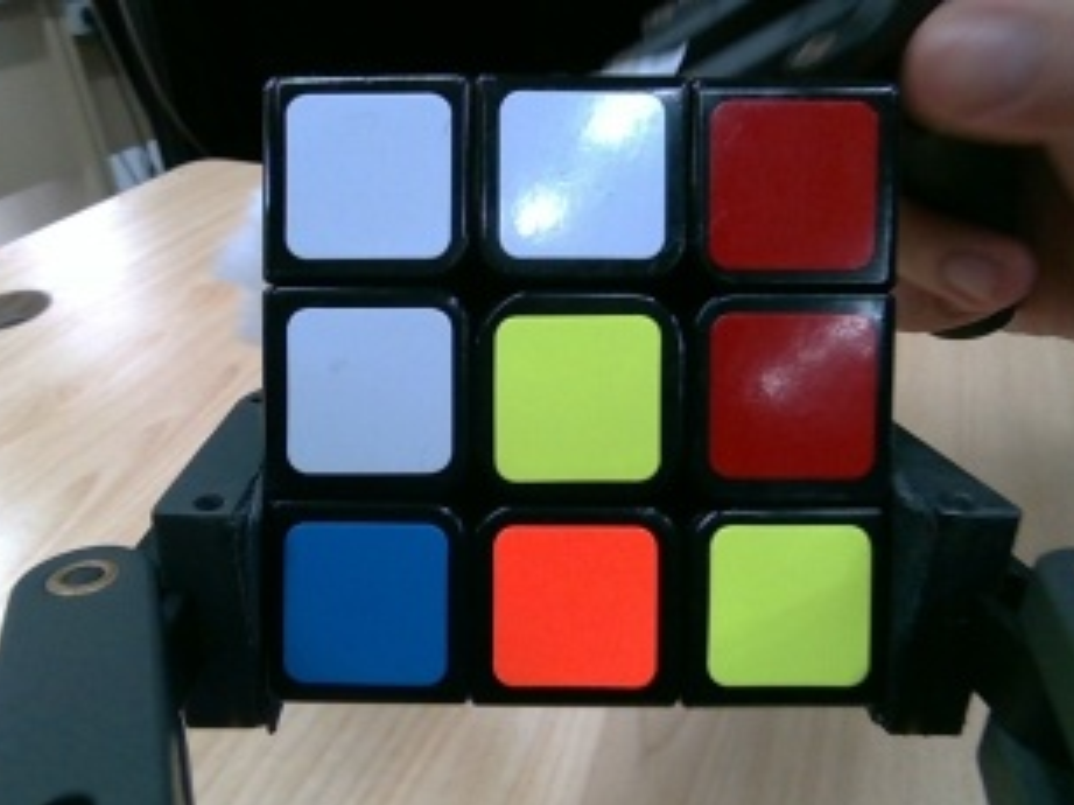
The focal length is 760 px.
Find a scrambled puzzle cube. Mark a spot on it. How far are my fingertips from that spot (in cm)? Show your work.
Where the fingertips would meet: at (532, 433), depth ≈ 11.2 cm
Scrambled puzzle cube: at (582, 253), depth ≈ 7.3 cm
Forward = object depth − fingertip depth = 7.3 − 11.2 = -3.9 cm
Right of the fingertips ≈ 0.1 cm
Down from the fingertips ≈ -1.8 cm
Straight-line distance = √(forward² + right² + down²) = √((-3.9)² + 0.1² + (-1.8)²) = 4.3 cm
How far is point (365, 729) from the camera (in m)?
0.200
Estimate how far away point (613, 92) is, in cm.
7.1
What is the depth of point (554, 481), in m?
0.075
